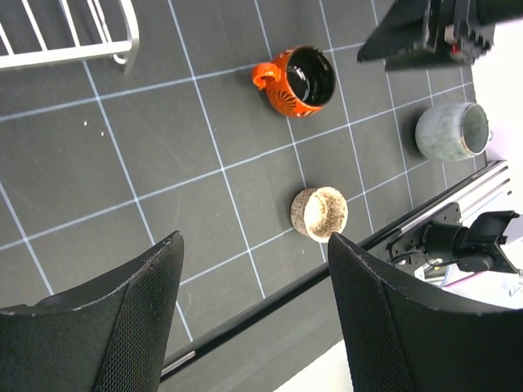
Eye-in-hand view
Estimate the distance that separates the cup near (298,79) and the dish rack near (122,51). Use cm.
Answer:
21.6cm
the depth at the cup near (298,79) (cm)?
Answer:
40.5cm
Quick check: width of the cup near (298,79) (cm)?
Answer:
8.7cm
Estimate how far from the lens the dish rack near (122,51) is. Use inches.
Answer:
10.4in
